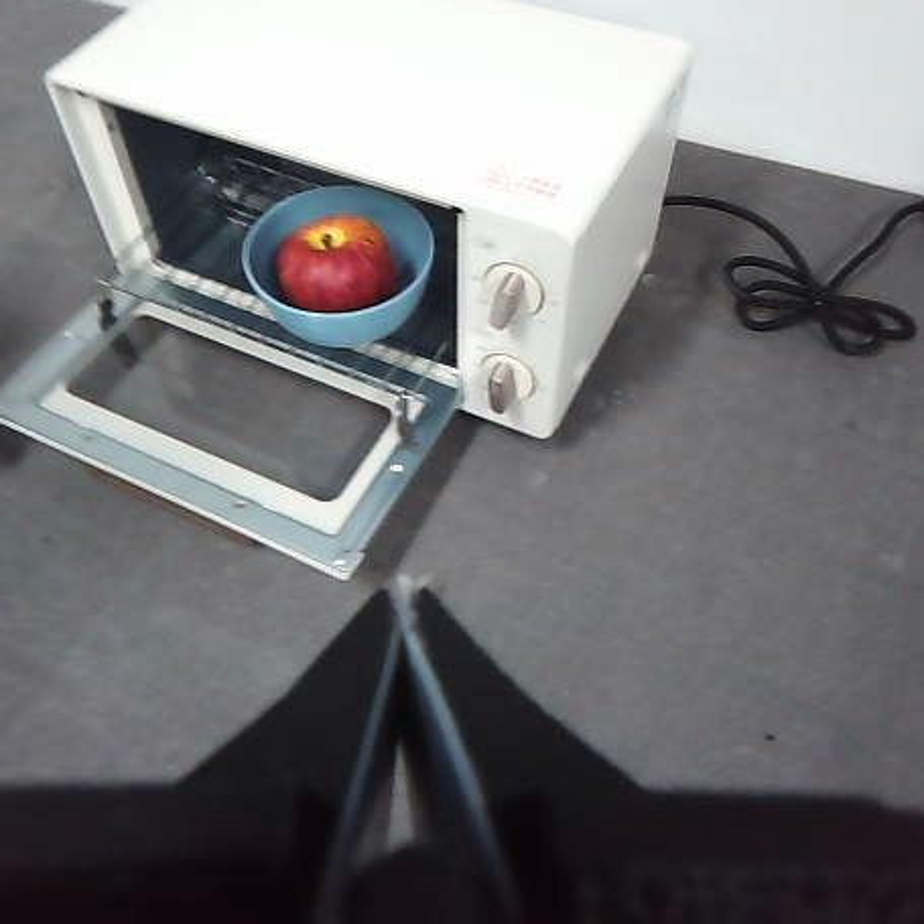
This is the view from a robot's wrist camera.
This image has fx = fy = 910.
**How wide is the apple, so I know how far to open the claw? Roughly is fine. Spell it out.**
three inches

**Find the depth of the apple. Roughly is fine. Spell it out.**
twenty-two inches

